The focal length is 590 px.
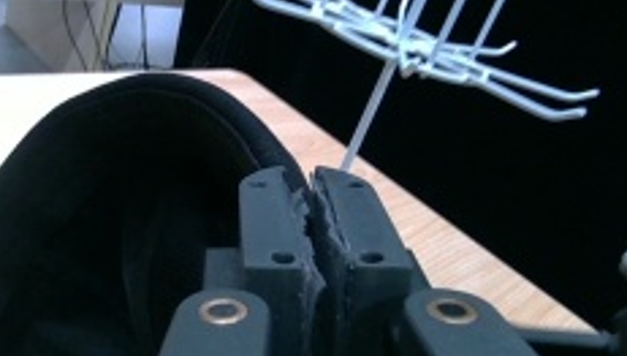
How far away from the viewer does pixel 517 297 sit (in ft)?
1.819

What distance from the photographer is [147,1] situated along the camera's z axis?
1677mm

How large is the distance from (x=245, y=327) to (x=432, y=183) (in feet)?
4.377

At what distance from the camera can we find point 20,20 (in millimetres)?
1869

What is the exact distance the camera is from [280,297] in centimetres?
8.1

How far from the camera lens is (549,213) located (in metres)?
1.246

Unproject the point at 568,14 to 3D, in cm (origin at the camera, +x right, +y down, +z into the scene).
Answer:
(47.5, -30.7, 117.9)

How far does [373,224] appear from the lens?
94 mm

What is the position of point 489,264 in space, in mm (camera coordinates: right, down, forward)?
(166, 84, 589)

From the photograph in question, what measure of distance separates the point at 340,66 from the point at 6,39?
3.777ft

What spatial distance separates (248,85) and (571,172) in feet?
2.430

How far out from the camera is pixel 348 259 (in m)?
0.084

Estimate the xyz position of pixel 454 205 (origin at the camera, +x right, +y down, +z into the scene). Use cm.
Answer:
(30.6, 6.1, 135.3)

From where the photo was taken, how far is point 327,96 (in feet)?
4.914

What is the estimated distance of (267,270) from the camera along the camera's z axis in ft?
0.264
